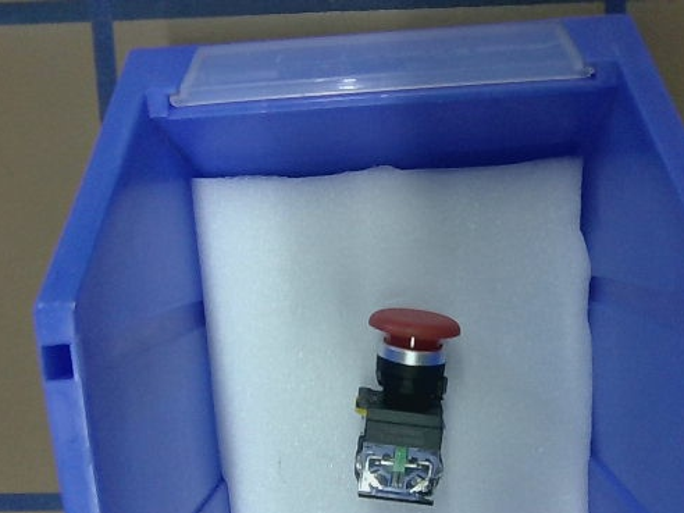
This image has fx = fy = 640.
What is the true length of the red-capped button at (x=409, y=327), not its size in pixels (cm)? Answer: I'd say 3.7 cm.
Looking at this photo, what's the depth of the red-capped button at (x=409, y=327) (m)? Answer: That's 0.264 m.
